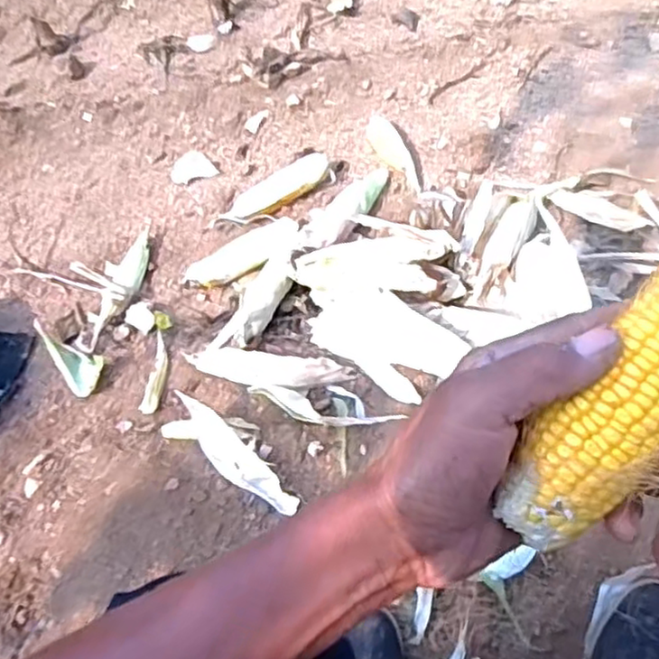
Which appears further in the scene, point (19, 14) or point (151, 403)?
point (19, 14)

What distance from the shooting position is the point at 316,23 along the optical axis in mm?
1368

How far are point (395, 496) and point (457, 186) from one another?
0.897 meters

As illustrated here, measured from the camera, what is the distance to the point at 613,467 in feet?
0.848

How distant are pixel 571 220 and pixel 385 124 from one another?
36.6cm

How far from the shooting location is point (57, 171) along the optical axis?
1233 mm

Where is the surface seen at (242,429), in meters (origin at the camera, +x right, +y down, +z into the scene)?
(-0.106, 0.127, 0.866)

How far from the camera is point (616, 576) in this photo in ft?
2.351

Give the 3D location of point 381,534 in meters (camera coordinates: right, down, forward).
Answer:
(0.022, 0.085, 0.277)

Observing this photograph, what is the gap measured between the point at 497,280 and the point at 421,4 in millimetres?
708

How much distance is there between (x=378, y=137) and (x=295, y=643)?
100.8cm

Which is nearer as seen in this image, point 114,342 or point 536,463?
point 536,463

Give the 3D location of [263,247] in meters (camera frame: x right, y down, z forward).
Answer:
(-0.099, -0.126, 1.072)

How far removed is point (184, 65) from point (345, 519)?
1238mm

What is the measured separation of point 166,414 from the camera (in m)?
0.926

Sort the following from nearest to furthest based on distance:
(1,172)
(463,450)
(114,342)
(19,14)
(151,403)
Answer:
(463,450) → (151,403) → (114,342) → (1,172) → (19,14)

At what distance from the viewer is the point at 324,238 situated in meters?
1.037

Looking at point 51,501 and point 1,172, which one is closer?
point 51,501

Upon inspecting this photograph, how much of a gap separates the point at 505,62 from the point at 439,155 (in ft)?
0.834

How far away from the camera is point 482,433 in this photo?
0.846 feet

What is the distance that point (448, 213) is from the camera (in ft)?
3.456

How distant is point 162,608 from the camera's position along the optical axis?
278 millimetres

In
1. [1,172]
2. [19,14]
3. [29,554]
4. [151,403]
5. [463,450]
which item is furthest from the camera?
[19,14]
